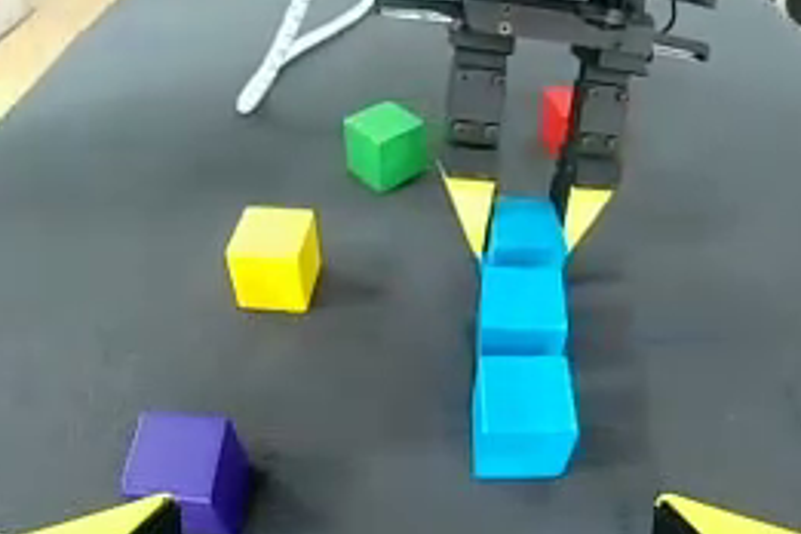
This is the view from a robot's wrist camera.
With view-space z negative in front of the camera, would the light-blue cube at pixel 526,400 or the green cube at pixel 382,133 have a z of greater magnitude? Choose the green cube at pixel 382,133 or the light-blue cube at pixel 526,400.
1: the green cube
2: the light-blue cube
-> 1
To help a person at the camera spot the green cube at pixel 382,133, should I tell them it's left or right of the blue cube at pixel 520,317?
1: left
2: right
-> 1
Rotating the picture 90 degrees counterclockwise, which would sit farther right, the green cube at pixel 382,133 or the light-blue cube at pixel 526,400?
1: the light-blue cube
2: the green cube
-> 1
Which would be the incorrect pick if the instruction was 'take the one on the right in this view', the light-blue cube at pixel 526,400 or the green cube at pixel 382,133?
1: the green cube
2: the light-blue cube
-> 1
Reading the photo right to left like a line of Arabic text, do you come to the light-blue cube at pixel 526,400 after or before the photo's centre?
1: after
2: before
-> 2
Which way would a fan aimed from the blue cube at pixel 520,317 at the purple cube at pixel 185,455 push the air, right or left as seen by the camera?
1: left
2: right
-> 1
